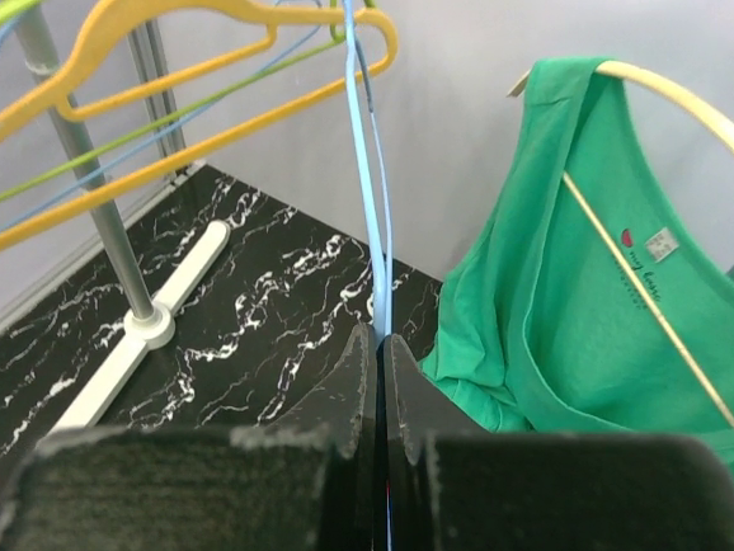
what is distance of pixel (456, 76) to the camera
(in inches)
About 20.3 in.

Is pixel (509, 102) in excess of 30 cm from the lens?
Yes.

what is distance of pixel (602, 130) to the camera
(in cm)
About 34.3 cm.

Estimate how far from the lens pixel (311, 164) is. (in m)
About 0.723 m.

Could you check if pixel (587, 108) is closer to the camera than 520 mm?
Yes.

